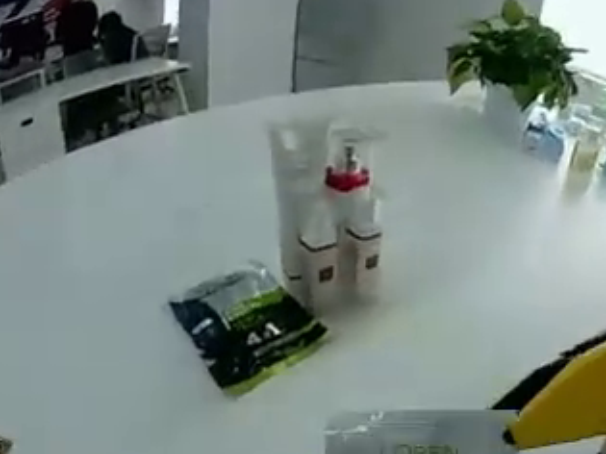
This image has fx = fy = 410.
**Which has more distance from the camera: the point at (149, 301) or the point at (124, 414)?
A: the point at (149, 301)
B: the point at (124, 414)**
A

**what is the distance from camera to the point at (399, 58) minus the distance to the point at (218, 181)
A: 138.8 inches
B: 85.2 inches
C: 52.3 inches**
B

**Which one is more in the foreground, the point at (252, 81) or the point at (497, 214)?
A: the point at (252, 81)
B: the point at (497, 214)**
B

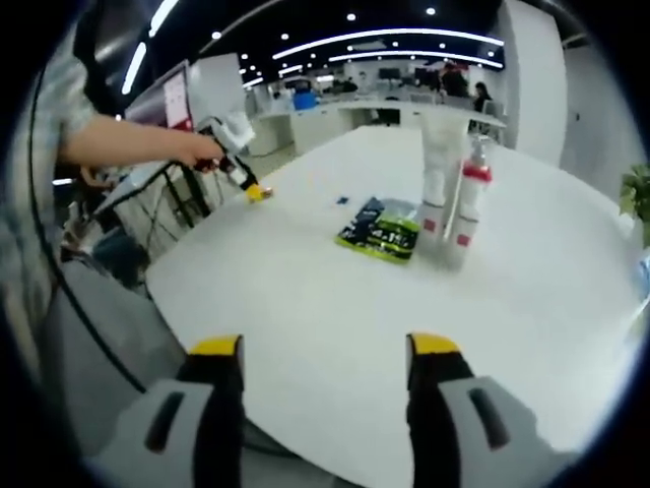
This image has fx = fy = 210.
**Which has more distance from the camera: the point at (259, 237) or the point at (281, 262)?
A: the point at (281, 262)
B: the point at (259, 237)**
B

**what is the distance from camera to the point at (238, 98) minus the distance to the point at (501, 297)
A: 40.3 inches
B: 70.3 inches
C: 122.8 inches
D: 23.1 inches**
C

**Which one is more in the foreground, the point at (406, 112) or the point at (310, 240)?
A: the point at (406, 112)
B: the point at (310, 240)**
B

